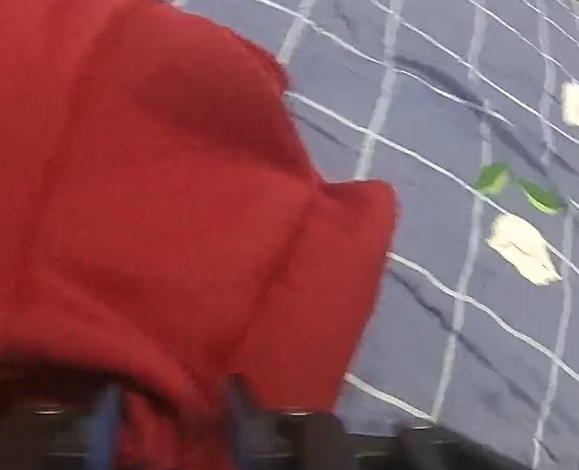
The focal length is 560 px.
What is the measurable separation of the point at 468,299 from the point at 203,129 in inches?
6.18

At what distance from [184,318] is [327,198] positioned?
0.097 m

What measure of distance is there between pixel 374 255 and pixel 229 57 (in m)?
0.097

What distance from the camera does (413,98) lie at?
33.6 centimetres

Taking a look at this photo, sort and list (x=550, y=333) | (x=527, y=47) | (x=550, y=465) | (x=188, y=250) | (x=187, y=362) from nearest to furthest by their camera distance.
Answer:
(x=187, y=362) → (x=188, y=250) → (x=550, y=465) → (x=550, y=333) → (x=527, y=47)

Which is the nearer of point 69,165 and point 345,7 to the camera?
point 69,165

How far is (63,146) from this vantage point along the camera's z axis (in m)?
0.184

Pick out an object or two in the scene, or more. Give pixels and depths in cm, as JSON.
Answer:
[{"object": "bedspread", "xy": [504, 76], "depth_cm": 38.6}]

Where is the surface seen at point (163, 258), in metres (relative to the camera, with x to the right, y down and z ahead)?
(-0.038, 0.007, 0.166)

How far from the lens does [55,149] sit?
0.182 meters

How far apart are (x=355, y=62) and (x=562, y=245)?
0.563 ft

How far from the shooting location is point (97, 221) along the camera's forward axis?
17.4 centimetres

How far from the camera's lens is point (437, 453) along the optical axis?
8.4 cm

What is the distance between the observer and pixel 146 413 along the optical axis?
0.456 ft

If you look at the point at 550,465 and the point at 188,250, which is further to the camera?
the point at 550,465

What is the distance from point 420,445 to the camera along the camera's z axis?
0.087 metres

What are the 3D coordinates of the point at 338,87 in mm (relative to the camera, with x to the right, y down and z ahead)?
(31, -86, 322)

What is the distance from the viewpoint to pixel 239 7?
0.333 m
